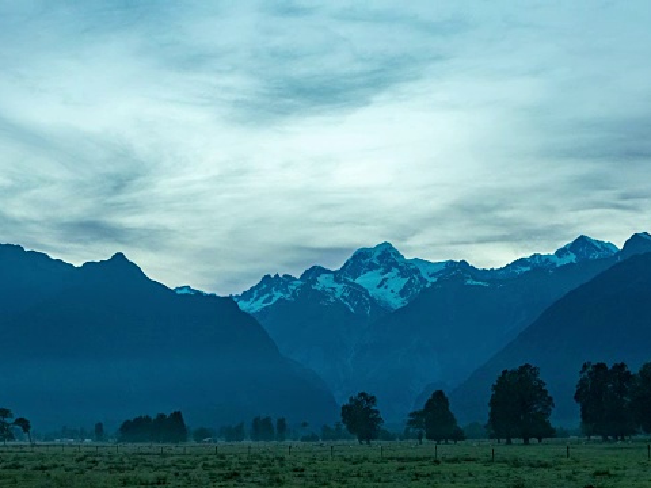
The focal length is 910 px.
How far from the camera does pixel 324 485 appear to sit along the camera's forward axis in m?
66.0

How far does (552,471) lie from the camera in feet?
263

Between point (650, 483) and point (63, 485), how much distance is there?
1691 inches

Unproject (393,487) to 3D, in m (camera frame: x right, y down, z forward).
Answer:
(4.84, 17.25, 64.71)

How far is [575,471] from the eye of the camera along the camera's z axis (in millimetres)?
78534

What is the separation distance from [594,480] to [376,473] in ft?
64.2

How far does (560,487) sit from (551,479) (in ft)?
25.1

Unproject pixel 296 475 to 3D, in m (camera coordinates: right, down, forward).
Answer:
(-2.53, 20.04, 78.89)

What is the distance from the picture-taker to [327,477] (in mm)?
74901

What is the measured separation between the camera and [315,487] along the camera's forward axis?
64811mm

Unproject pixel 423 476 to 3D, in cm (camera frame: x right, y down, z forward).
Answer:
(807, 1913, 7518)

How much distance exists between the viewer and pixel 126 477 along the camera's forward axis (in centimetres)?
7632

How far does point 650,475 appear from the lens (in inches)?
2863

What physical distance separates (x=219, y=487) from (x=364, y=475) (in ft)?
53.9

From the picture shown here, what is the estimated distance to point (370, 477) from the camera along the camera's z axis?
244 ft

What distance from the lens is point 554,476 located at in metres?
72.7
